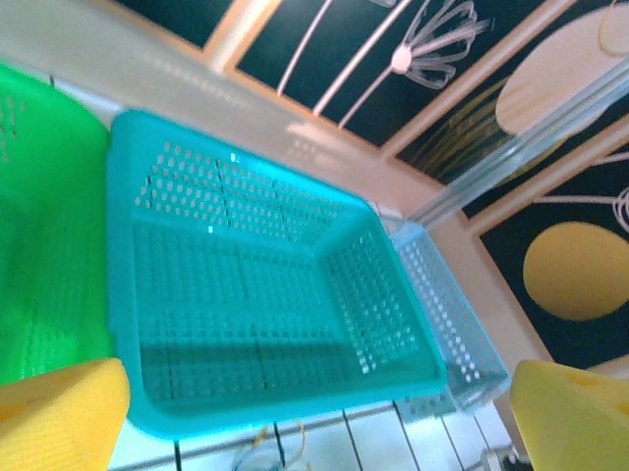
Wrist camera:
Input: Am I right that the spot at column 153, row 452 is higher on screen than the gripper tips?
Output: No.
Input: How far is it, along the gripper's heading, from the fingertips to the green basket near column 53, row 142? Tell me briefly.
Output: 23.0 centimeters more.
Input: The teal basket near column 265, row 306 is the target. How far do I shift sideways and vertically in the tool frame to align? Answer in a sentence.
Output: Move 5.7 centimeters left and 19.7 centimeters down.
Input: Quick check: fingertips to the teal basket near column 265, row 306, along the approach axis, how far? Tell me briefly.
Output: 29.5 centimeters in the pointing direction.
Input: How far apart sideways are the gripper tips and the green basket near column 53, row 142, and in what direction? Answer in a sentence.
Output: That's 20.4 centimeters left.
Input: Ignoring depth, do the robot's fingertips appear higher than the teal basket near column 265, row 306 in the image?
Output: No.
